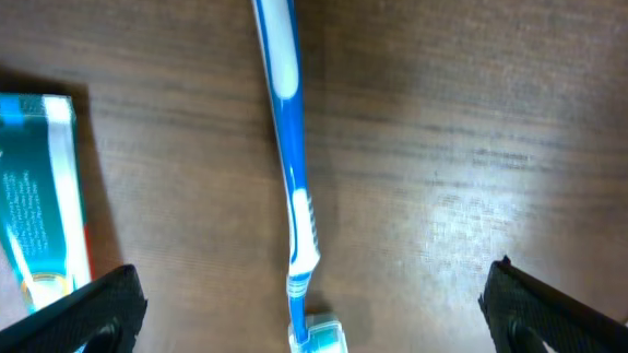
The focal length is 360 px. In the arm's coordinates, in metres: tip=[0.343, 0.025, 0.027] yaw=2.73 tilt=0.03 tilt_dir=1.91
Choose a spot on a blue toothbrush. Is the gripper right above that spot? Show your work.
Blue toothbrush: pixel (317, 336)
Going straight down, the gripper lands at: (311, 220)
Gap right in the picture: about 0.003 m
Gap up in the picture: about -0.066 m
Picture right, in the arm's axes = (cos(yaw), sin(yaw)) = (cos(2.73), sin(2.73)) = (-0.916, 0.400)
Picture up, in the arm's axes = (-sin(yaw), cos(yaw)) = (-0.400, -0.916)
Move = gap right * picture right + gap up * picture up = 0.003 * (-0.916, 0.400) + (-0.066) * (-0.400, -0.916) = (0.024, 0.062) m
Target = tip + move = (0.343, 0.025) + (0.024, 0.062) = (0.367, 0.087) m
Distance to move = sqrt(0.024^2 + 0.062^2) = 0.066 m
Lined up (within 0.02 m)? 0.066 >= 0.02, so no
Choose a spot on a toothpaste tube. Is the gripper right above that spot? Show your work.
Toothpaste tube: pixel (21, 125)
Going straight down, the gripper lands at: (311, 220)
Gap right in the picture: about -0.086 m
Gap up in the picture: about 0.034 m
Picture right, in the arm's axes = (cos(yaw), sin(yaw)) = (cos(2.73), sin(2.73)) = (-0.916, 0.400)
Picture up, in the arm's axes = (-sin(yaw), cos(yaw)) = (-0.400, -0.916)
Move = gap right * picture right + gap up * picture up = -0.086 * (-0.916, 0.400) + 0.034 * (-0.400, -0.916) = (0.065, -0.066) m
Target = tip + move = (0.343, 0.025) + (0.065, -0.066) = (0.408, -0.041) m
Distance to move = sqrt(0.065^2 + (-0.066)^2) = 0.093 m
Lined up (within 0.02 m)? 0.093 >= 0.02, so no
